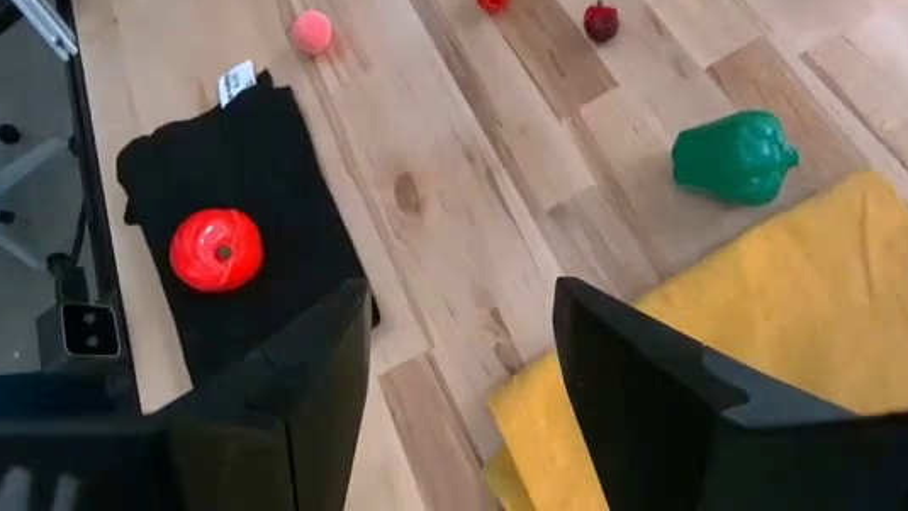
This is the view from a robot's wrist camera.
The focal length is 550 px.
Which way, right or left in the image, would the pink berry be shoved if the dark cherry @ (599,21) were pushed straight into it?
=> left
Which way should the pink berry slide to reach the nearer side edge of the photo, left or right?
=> left
